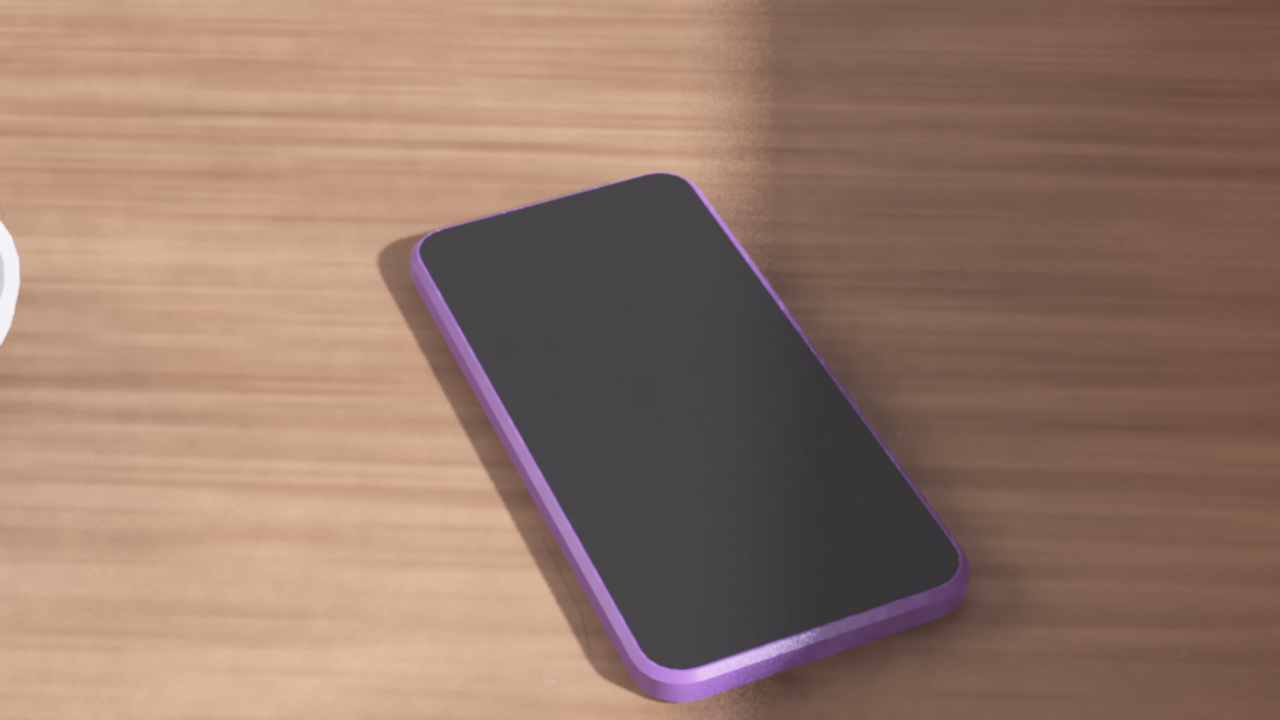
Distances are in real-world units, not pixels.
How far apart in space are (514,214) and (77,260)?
3.87 inches

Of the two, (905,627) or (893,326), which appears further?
(893,326)

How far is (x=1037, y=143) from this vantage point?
0.543m

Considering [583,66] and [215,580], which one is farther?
[583,66]

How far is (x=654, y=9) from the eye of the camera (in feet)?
1.926

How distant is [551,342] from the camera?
0.479 meters

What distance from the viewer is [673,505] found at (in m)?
0.444

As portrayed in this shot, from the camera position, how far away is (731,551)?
1.425 ft

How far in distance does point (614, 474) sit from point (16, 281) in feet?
0.430

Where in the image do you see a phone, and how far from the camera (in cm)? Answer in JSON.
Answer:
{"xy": [684, 437], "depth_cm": 45.8}

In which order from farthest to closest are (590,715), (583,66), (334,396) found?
(583,66) → (334,396) → (590,715)

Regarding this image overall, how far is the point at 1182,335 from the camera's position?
0.491 metres

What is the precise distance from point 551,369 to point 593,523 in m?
0.045

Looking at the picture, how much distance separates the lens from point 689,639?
0.418 metres

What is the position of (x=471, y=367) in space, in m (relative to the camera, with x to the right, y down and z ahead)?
(-0.035, 0.002, 0.476)

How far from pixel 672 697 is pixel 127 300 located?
165mm

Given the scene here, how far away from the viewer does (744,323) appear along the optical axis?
0.483m

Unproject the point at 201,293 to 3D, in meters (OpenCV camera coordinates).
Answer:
(-0.096, -0.015, 0.505)
